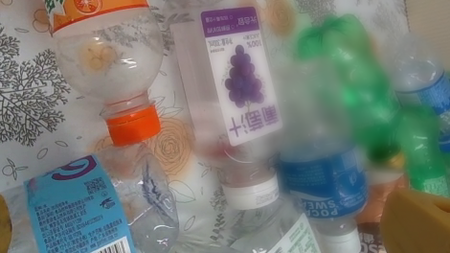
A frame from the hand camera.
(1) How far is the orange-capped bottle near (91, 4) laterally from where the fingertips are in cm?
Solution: 5.3 cm to the left to line up with the orange-capped bottle near (91, 4).
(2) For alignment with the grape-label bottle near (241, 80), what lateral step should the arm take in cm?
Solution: My estimate is 3.4 cm to the right.
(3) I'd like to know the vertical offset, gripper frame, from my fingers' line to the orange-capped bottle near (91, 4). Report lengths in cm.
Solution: About 1.9 cm up.
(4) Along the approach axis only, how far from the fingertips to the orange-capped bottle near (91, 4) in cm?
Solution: Approx. 12.0 cm.
